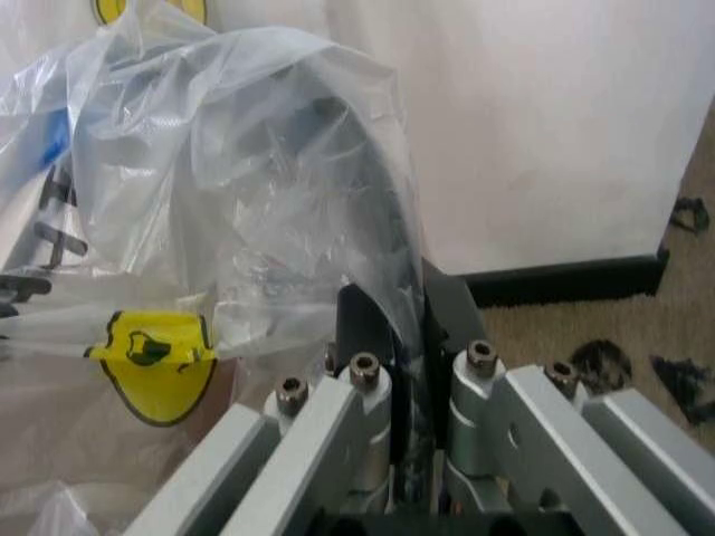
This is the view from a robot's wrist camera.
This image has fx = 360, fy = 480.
**Question:** How far away does the spot at pixel 537,235 sit from the point where this was shot?
**Answer:** 43.9 centimetres

**Question:** Tell me if the spot at pixel 652,45 is farther away than the spot at pixel 530,333.
**Answer:** no

**Question:** Depth reading at the spot at pixel 630,338?
**Answer:** 44.4 centimetres

**Question:** Of the spot at pixel 698,236 and the spot at pixel 440,193, which one is farther from the camera?
**Answer:** the spot at pixel 698,236

**Question:** I'd like to know the distance between the spot at pixel 514,195 and the spot at pixel 698,236.
**Answer:** 32.2 centimetres

